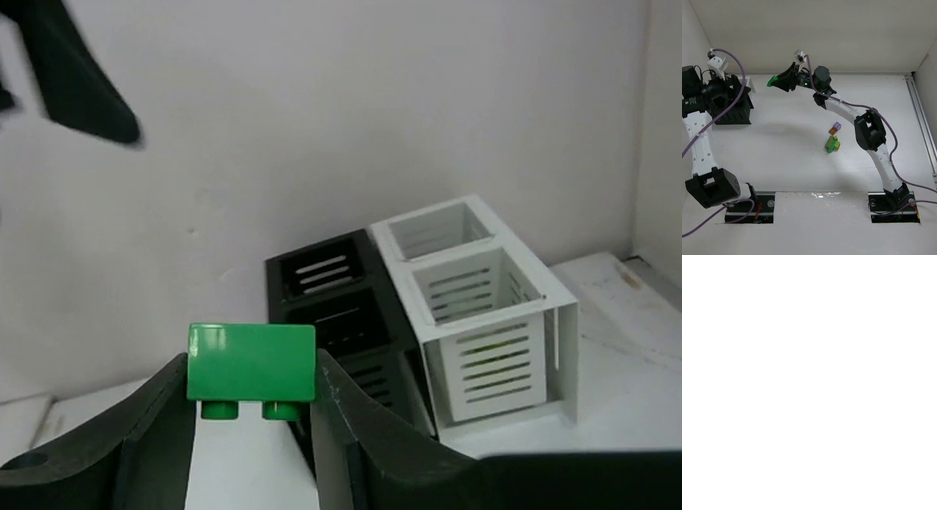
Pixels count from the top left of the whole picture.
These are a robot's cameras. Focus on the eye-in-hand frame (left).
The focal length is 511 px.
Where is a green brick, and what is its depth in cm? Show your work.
Position in the image: (251, 362)
Opposite edges: (188, 372), (315, 372)
Size in pixels = 315 - 188 = 127 px
Actual size ~ 3.1 cm
Depth = focal length * actual size / size in pixels = 511 * 3.1 / 127 = 12.5 cm
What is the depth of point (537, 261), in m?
0.379
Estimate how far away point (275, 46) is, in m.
0.447
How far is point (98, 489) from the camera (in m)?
0.063
